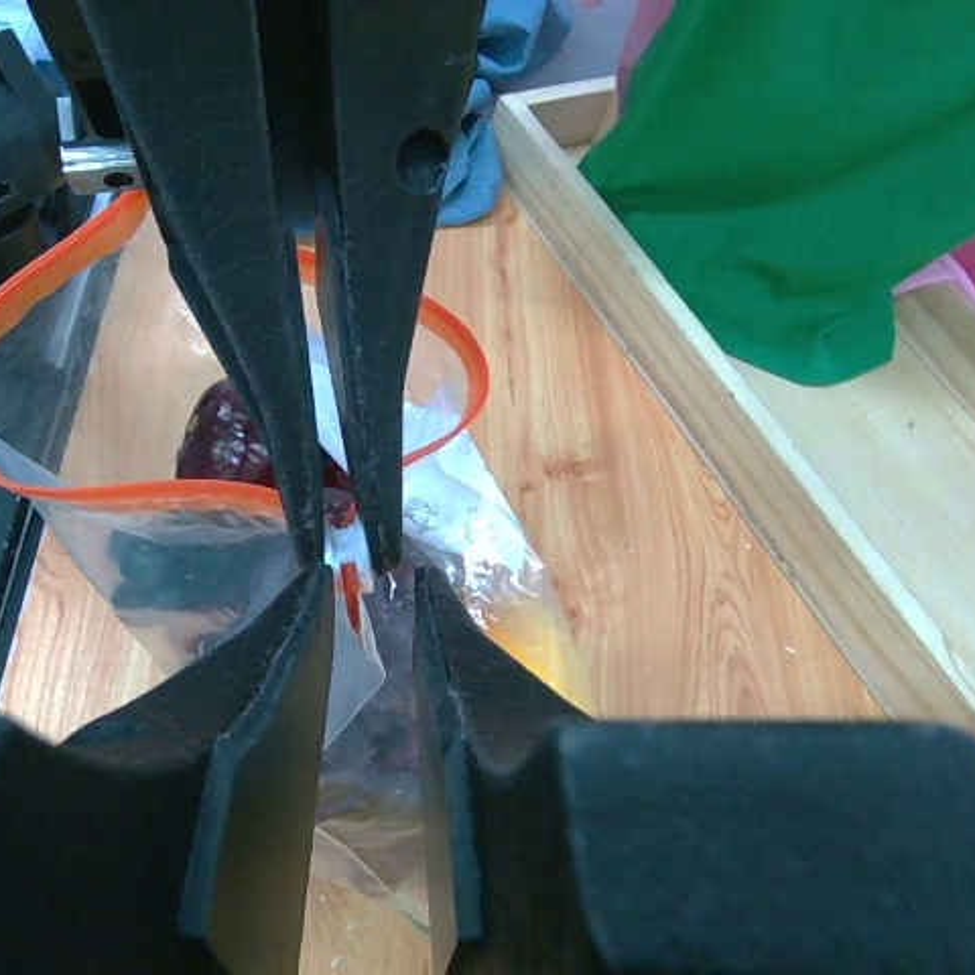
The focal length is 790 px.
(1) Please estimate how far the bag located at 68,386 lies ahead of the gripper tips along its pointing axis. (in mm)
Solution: 243
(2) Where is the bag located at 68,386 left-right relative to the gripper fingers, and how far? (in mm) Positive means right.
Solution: -182
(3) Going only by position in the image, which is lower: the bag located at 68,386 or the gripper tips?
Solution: the gripper tips
